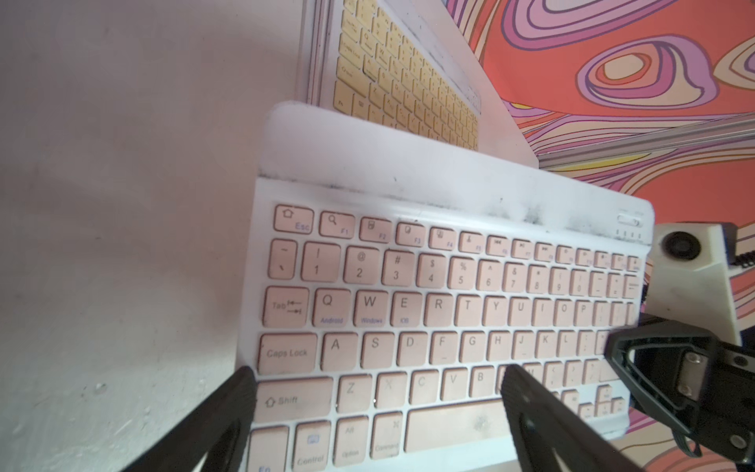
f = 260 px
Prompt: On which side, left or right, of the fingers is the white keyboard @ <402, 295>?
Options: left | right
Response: right

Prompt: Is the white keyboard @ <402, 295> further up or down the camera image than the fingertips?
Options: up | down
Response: up

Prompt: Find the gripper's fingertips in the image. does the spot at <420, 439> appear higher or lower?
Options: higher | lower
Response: lower

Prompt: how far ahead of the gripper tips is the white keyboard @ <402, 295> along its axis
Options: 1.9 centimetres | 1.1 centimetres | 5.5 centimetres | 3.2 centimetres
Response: 3.2 centimetres

